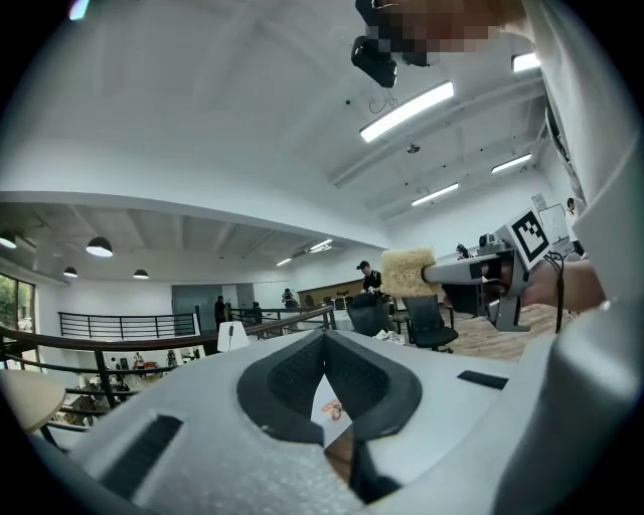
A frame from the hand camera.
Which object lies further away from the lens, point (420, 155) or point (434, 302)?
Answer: point (420, 155)
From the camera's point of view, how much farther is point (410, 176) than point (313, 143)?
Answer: about 0.91 metres
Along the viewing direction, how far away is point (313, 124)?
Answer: about 1.84 metres
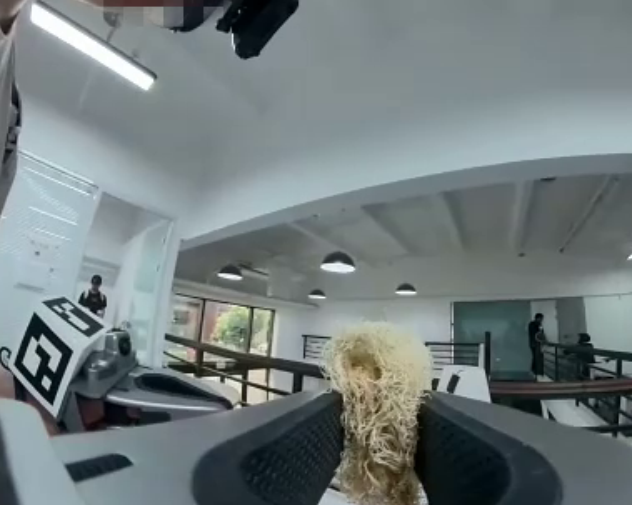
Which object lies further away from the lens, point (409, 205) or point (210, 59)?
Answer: point (409, 205)
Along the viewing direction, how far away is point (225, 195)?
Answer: about 2.56 metres
